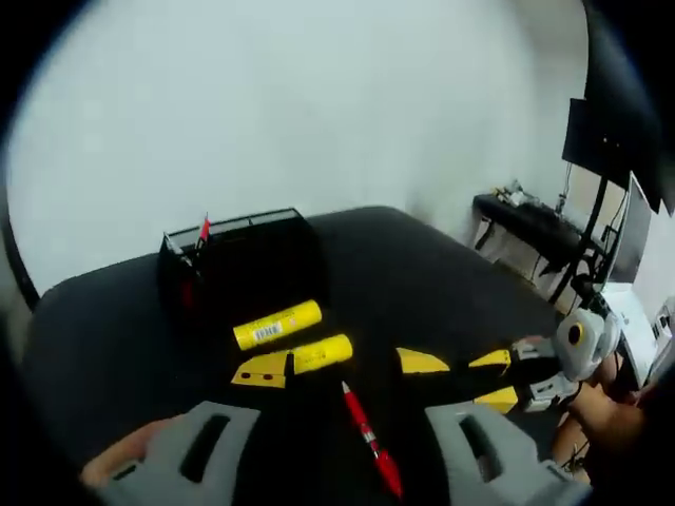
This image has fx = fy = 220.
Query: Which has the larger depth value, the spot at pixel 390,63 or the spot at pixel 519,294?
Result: The spot at pixel 390,63
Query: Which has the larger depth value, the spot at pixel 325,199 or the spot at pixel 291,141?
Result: The spot at pixel 325,199
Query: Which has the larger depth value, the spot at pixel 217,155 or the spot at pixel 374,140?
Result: The spot at pixel 374,140
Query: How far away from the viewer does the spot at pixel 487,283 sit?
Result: 15.0 inches
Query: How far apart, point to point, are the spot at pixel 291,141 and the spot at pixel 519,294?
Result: 23.7 inches
